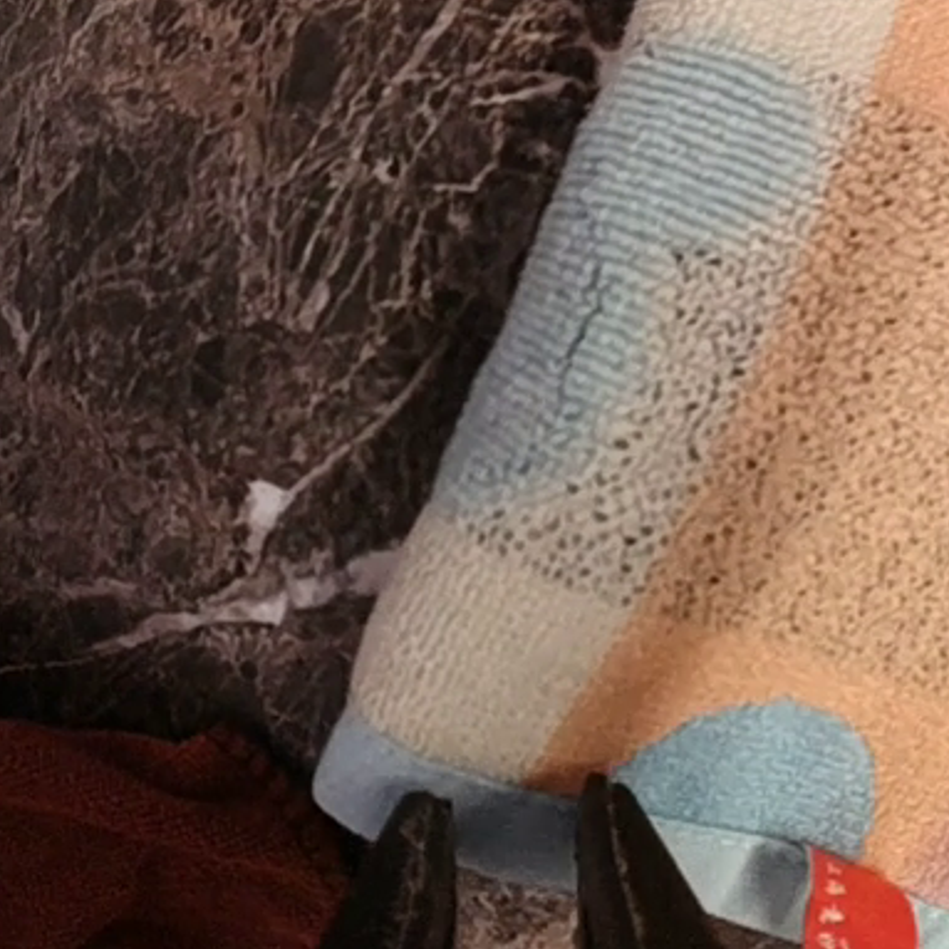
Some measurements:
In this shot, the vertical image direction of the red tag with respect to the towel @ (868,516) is down.
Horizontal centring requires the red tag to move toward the left.
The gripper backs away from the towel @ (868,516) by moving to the left.
